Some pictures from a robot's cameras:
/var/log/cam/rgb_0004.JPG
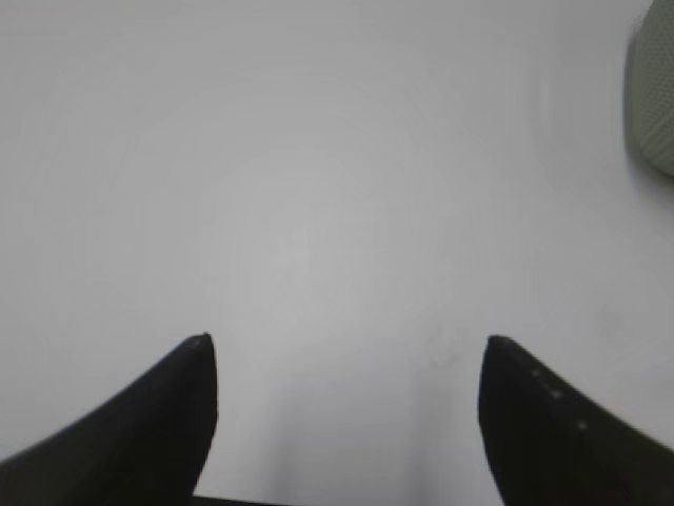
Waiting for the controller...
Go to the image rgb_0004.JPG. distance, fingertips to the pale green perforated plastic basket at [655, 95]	31.4cm.
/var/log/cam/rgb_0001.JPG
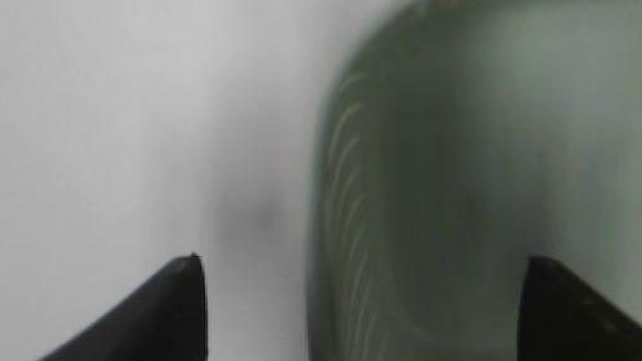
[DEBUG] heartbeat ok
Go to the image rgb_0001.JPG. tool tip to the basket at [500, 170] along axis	9.2cm.
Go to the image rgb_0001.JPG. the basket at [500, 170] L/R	Right.
